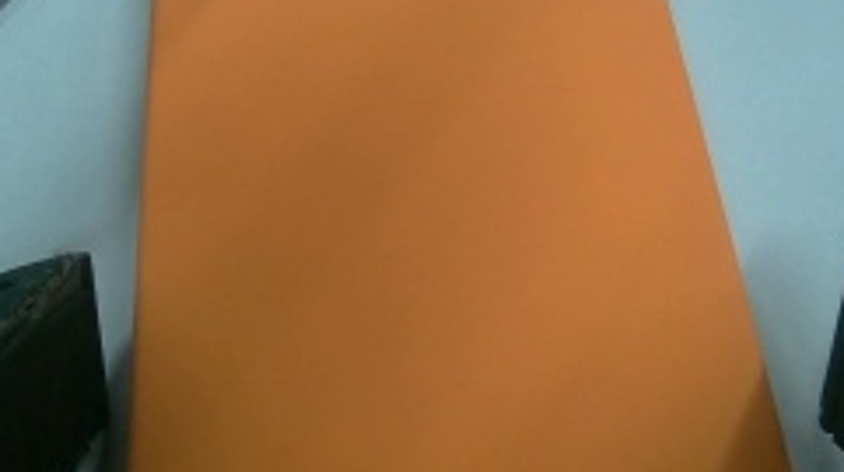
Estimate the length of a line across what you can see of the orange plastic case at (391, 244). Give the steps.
Real size ≈ 7.4 cm
Edge pixels: (141, 244), (730, 244)
Apparent size = 730 − 141 = 589 px
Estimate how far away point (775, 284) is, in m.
0.107
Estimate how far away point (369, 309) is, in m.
0.092
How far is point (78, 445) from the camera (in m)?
0.081
